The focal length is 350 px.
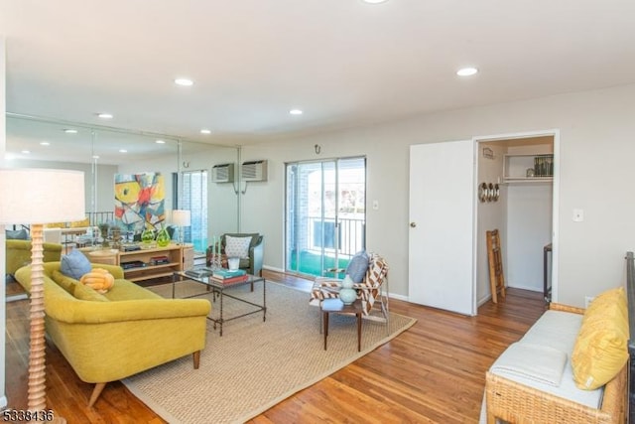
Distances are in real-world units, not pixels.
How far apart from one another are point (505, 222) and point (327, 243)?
2.75 metres

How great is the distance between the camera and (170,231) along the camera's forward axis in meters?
6.03

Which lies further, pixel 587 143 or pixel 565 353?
pixel 587 143

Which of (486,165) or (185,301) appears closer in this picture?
(185,301)

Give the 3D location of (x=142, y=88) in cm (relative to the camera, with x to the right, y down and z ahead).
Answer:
(-168, -118, 340)

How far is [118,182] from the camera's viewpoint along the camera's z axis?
17.9 ft

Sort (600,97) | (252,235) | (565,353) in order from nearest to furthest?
1. (565,353)
2. (600,97)
3. (252,235)

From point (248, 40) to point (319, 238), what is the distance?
4035 millimetres

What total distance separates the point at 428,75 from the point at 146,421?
10.7ft

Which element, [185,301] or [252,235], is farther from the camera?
[252,235]

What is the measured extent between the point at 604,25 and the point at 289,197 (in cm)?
485

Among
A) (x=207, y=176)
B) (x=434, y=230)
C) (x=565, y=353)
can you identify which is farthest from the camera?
(x=207, y=176)

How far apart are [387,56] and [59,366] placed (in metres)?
3.56

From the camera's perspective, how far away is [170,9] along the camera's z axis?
1.95 metres

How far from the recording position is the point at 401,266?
4824 mm

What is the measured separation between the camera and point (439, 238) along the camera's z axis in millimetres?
4328

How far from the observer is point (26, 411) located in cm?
213

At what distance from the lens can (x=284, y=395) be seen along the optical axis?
246 cm

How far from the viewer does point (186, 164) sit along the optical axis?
21.3 ft

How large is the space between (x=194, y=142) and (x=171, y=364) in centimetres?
443

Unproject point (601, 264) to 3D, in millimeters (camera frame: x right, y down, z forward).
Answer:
(2722, 503, 3387)

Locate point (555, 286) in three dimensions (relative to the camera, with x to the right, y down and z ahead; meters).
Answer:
(2.44, 0.76, 3.63)

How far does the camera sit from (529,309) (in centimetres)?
437
